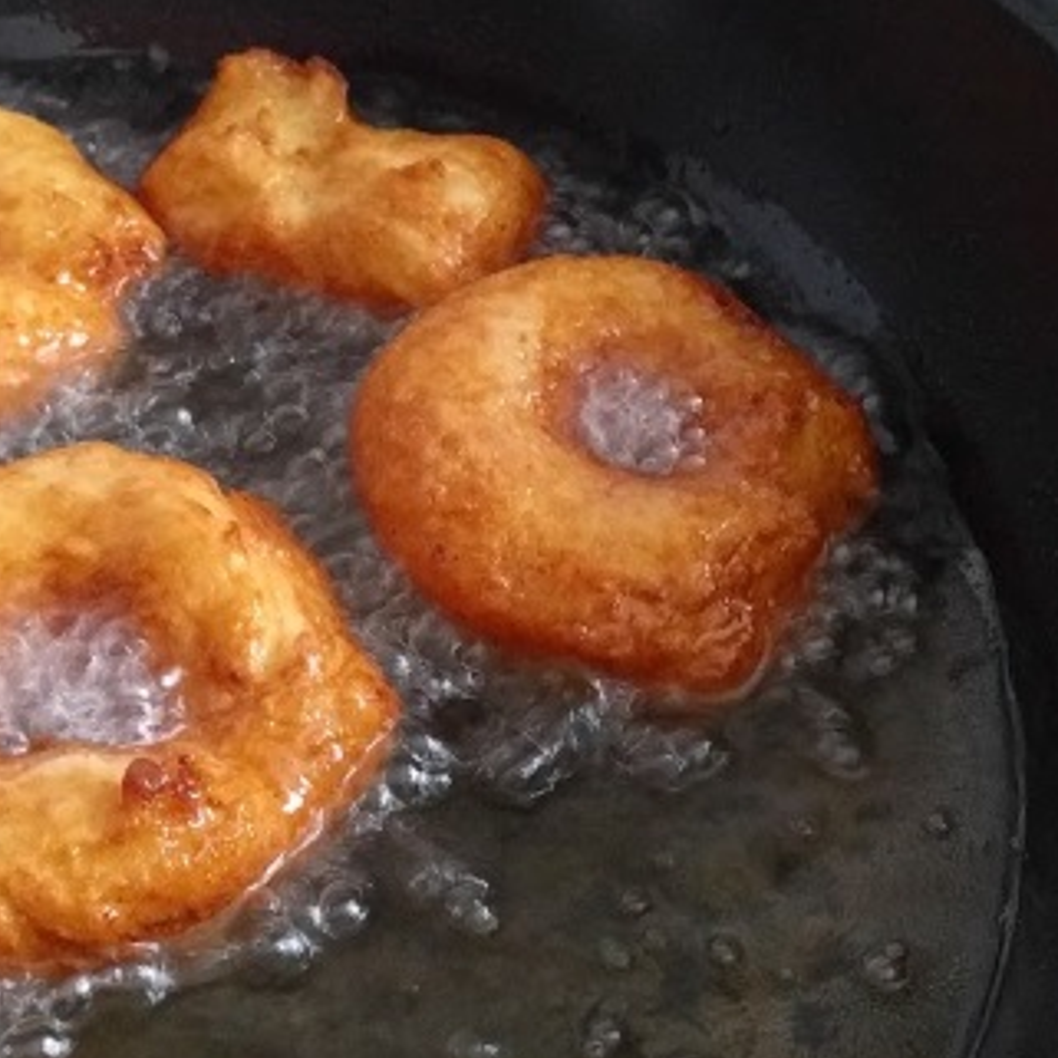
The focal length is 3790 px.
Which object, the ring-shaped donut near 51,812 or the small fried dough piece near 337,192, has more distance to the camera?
The small fried dough piece

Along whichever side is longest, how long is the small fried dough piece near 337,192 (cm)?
About 6.5 centimeters

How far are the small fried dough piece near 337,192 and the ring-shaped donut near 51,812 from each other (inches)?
About 5.5 inches

